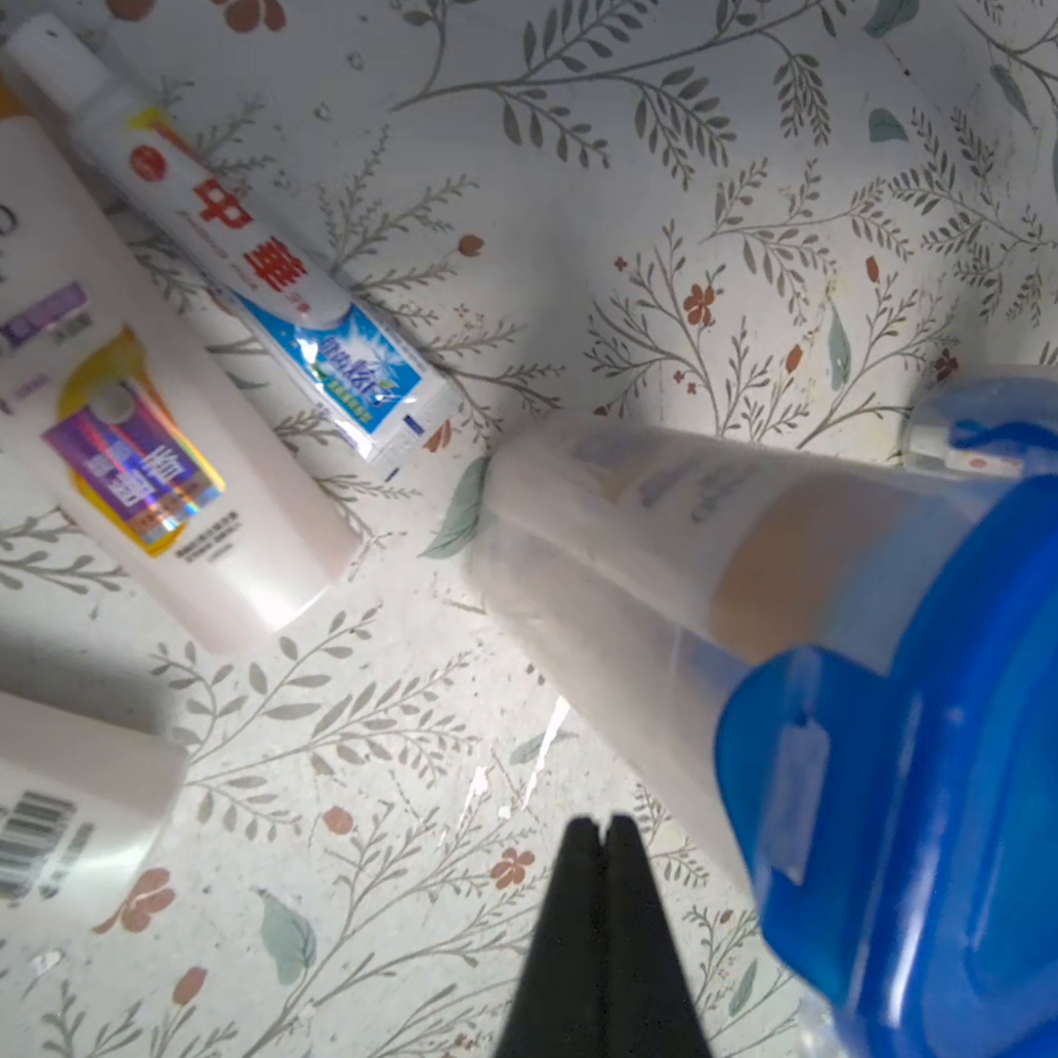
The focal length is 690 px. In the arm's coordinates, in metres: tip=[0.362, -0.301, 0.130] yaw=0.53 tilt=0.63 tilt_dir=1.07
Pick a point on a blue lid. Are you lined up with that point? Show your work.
Blue lid: at (961, 807)
Spot straight below the gripper: (377, 603)
Error right in the picture ≈ 0.021 m
Error up in the picture ≈ 0.020 m (measured in the arm's xy plane; from this camera angle, the point appears below the landing spot)
Picture right, in the arm's axes = (cos(yaw), sin(yaw)) = (cos(0.53), sin(0.53)) = (0.863, 0.506)
Picture up, in the arm's axes = (-sin(yaw), cos(yaw)) = (-0.506, 0.863)
Move = error right * picture right + error up * picture up = 0.021 * (0.863, 0.506) + 0.020 * (-0.506, 0.863) = (0.008, 0.028) m
New position = tip + move = (0.362, -0.301) + (0.008, 0.028) = (0.370, -0.273) m
Distance to move = sqrt(0.008^2 + 0.028^2) = 0.029 m
Lined up (within 0.02 m)? 0.029 >= 0.02, so no
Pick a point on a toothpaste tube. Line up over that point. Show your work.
Toothpaste tube: at (353, 364)
Spot straight below the gripper: (377, 603)
Error right in the picture ≈ -0.005 m
Error up in the picture ≈ 0.060 m
Picture right, in the arm's axes = (cos(yaw), sin(yaw)) = (cos(0.53), sin(0.53)) = (0.863, 0.506)
Picture up, in the arm's axes = (-sin(yaw), cos(yaw)) = (-0.506, 0.863)
Move = error right * picture right + error up * picture up = -0.005 * (0.863, 0.506) + 0.060 * (-0.506, 0.863) = (-0.035, 0.049) m
New position = tip + move = (0.362, -0.301) + (-0.035, 0.049) = (0.327, -0.252) m
Distance to move = sqrt((-0.035)^2 + 0.049^2) = 0.060 m
Lined up to begin with (within 0.02 m)? 0.060 >= 0.02, so no
